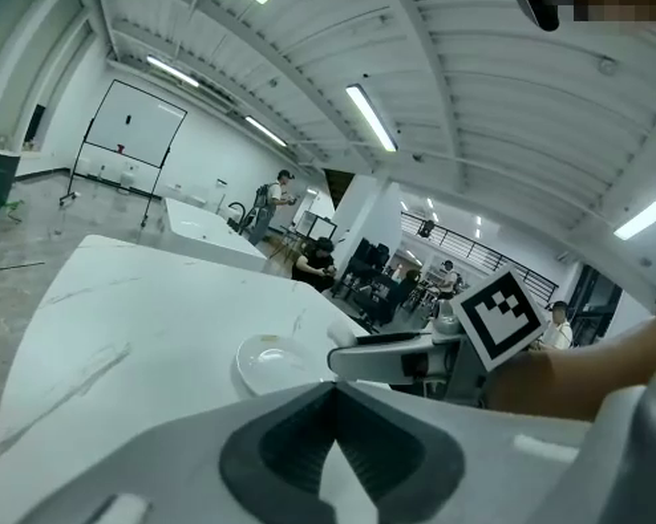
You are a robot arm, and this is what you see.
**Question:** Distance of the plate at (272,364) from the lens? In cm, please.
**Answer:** about 27.6 cm

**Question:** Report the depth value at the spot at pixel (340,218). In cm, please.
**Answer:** about 452.6 cm

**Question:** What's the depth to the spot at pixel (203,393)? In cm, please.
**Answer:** about 17.2 cm

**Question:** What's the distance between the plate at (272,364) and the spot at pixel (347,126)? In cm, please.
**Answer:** about 404.8 cm

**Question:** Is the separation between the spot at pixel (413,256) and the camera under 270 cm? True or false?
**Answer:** false

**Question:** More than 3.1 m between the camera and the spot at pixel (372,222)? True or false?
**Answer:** true

